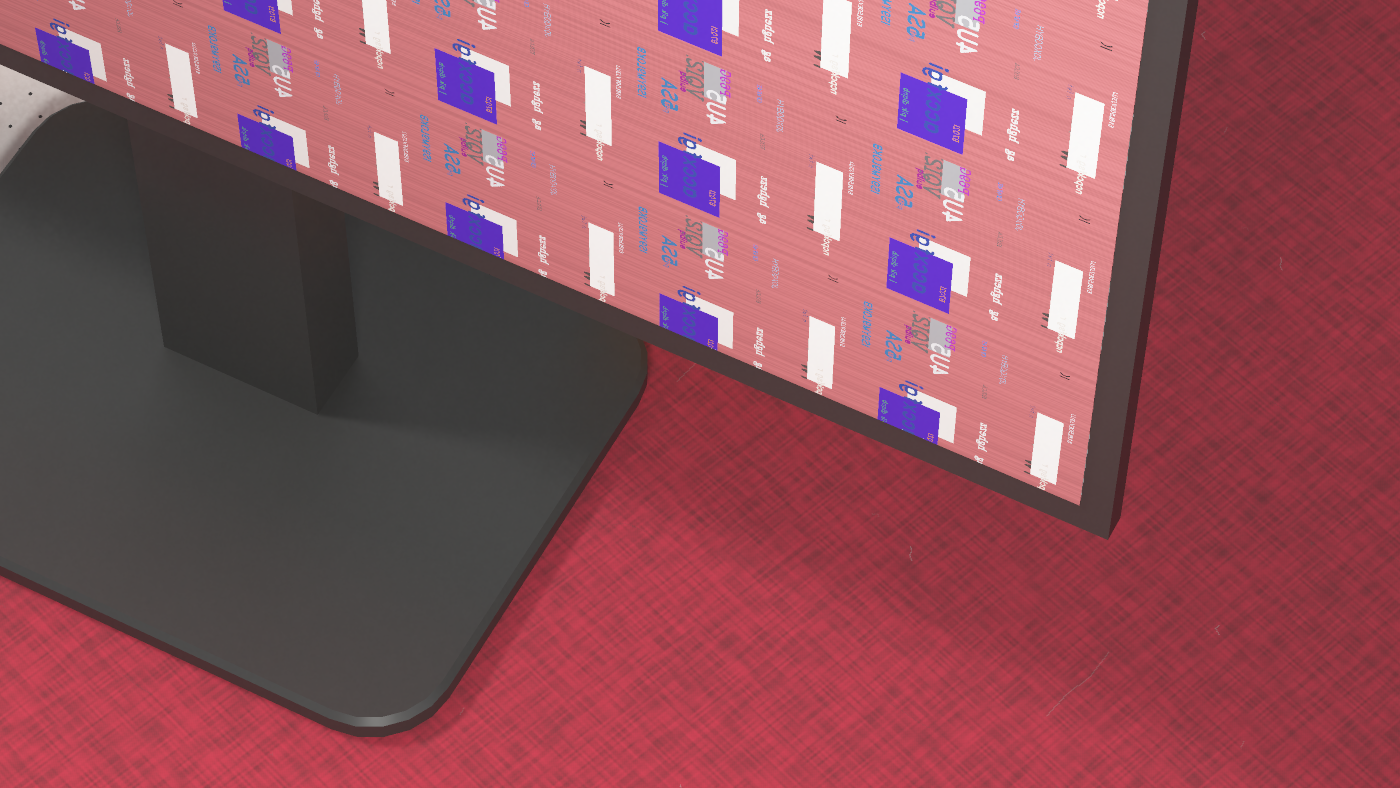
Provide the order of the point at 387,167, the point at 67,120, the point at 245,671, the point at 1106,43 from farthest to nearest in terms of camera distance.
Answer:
the point at 67,120, the point at 245,671, the point at 387,167, the point at 1106,43

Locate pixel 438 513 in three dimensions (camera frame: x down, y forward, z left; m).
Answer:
(0.036, 1.337, 0.079)

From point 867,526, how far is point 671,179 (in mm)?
228

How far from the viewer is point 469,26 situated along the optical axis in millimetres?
1141

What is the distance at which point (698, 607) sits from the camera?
1.330 m

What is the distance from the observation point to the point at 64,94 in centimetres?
144.1

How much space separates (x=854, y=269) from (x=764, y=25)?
87mm

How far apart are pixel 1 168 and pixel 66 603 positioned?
171 mm

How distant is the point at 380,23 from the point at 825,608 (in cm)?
26.4

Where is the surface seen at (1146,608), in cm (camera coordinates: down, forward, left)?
(6.4, 133.1, -13.4)

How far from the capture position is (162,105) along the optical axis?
4.080ft

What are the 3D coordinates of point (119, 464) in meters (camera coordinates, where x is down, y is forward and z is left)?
(0.021, 1.346, 0.176)

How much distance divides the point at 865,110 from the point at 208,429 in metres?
0.338

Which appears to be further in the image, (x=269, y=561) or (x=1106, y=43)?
(x=269, y=561)

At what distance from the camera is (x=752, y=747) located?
1.303 meters

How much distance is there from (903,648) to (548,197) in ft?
0.703

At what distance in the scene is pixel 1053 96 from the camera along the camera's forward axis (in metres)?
1.046

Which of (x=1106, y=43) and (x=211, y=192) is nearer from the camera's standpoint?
(x=1106, y=43)

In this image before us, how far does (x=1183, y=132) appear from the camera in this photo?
1435 mm

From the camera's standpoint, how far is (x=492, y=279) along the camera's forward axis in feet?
4.550

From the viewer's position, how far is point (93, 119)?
142.3cm

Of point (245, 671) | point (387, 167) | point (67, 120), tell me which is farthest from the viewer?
point (67, 120)

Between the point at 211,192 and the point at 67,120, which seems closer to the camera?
the point at 211,192
